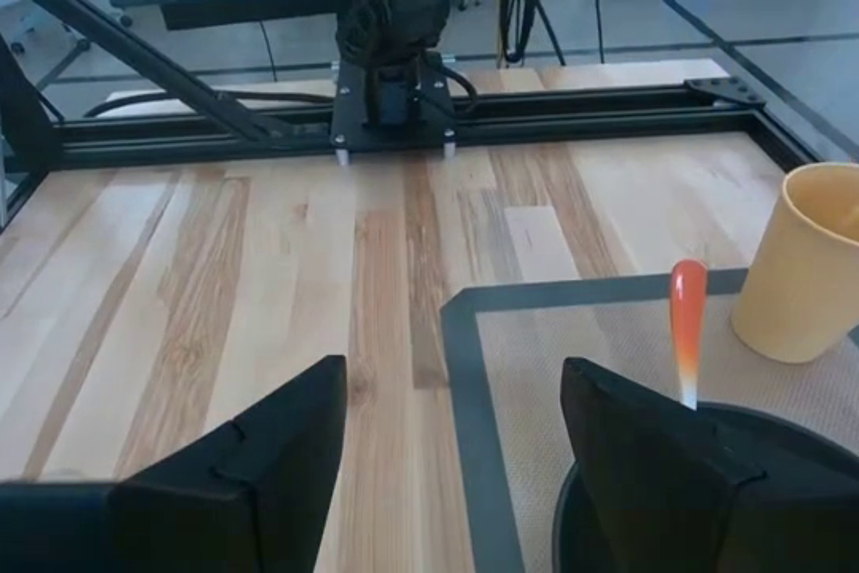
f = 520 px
Query: Fingertips: closer than 20 inches to the cup?
Result: yep
